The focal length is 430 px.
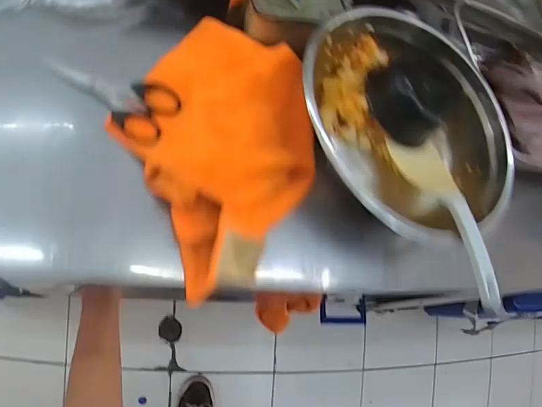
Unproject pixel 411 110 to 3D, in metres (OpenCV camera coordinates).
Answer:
(0.141, -0.089, 0.391)

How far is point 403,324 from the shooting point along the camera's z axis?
4.432ft

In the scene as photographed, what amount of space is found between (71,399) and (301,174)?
337 millimetres

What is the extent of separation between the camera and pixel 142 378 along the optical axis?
3.542 ft

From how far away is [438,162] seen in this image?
400 millimetres

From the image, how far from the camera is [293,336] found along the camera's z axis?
1247mm

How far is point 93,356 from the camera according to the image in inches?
16.75

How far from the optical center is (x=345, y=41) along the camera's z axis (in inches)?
16.13

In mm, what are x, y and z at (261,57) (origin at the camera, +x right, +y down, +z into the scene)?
(-3, -134, 377)

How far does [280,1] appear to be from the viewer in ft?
1.250

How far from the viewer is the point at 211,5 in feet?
1.486

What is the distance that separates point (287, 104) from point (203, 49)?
0.095m

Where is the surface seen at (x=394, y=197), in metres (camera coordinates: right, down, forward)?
(0.129, -0.008, 0.423)

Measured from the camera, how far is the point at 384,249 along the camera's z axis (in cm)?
41.3
